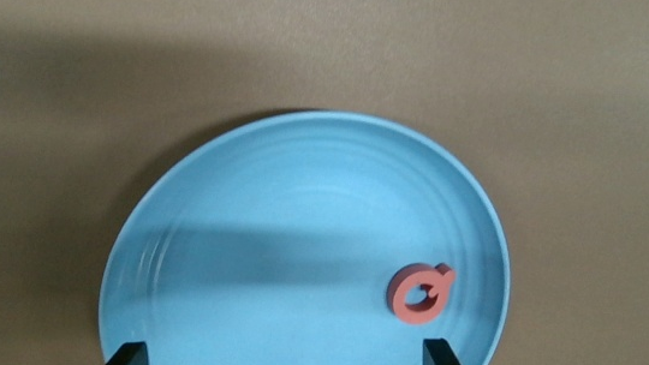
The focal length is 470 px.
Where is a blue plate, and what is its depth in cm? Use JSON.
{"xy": [232, 247], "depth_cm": 22.5}
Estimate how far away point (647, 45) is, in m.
0.244
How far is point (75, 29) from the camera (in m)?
0.194
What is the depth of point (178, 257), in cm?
22.1
